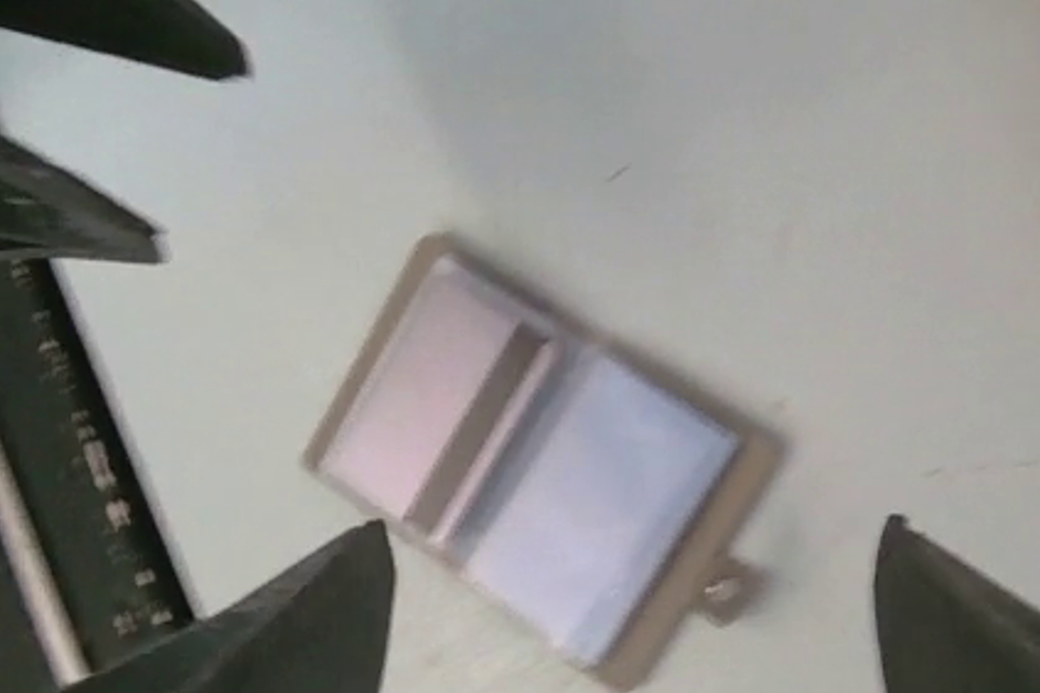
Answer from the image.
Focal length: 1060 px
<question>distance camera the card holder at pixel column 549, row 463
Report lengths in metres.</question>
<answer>About 0.382 m</answer>
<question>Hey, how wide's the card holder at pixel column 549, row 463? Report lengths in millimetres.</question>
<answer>About 102 mm</answer>
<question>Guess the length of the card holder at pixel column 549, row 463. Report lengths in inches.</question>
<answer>About 6.9 in</answer>
